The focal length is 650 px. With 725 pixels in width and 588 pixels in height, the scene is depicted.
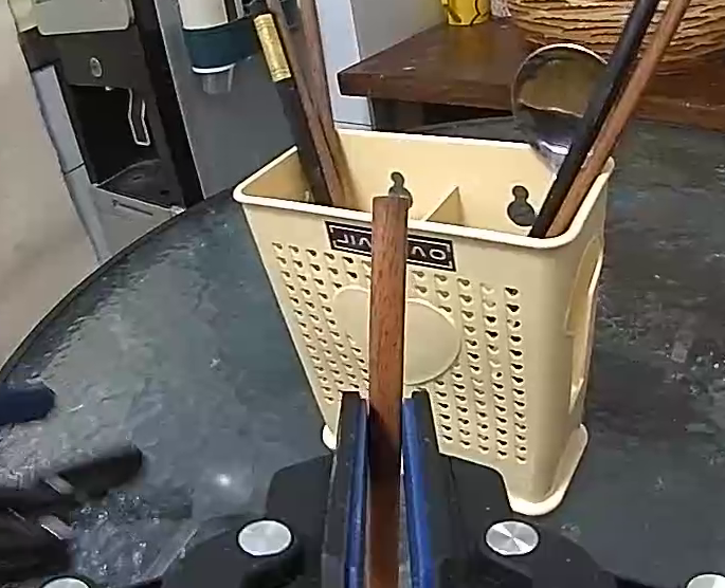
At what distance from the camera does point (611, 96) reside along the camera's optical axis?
8.24 inches

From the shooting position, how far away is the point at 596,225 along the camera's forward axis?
22.7 centimetres

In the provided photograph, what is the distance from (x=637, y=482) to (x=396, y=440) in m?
0.224

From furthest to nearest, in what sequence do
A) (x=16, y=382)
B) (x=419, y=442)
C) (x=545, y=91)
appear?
1. (x=16, y=382)
2. (x=545, y=91)
3. (x=419, y=442)

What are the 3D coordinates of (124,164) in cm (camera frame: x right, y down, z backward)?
(-43.4, -23.0, -111.4)

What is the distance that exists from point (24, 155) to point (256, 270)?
0.796 m

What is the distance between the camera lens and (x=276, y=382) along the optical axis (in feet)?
1.319

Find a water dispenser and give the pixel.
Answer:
[148, 16]

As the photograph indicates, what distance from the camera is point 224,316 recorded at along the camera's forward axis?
18.46 inches

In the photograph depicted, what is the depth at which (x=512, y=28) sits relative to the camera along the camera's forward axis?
1.009m

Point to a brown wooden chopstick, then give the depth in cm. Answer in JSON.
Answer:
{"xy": [386, 365], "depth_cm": 12.9}

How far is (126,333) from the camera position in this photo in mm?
473

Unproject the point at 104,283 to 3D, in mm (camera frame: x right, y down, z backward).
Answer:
(-226, -6, -539)

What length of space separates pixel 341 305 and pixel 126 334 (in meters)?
0.264

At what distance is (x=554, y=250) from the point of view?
0.646ft

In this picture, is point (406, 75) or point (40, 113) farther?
point (40, 113)

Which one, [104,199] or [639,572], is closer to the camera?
[639,572]

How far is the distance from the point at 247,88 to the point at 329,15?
180mm

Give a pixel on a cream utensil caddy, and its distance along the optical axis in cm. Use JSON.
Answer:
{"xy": [466, 323], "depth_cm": 23.7}

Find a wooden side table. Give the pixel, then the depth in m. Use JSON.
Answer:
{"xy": [646, 79], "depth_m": 0.202}

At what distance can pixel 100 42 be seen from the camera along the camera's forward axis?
0.902 m
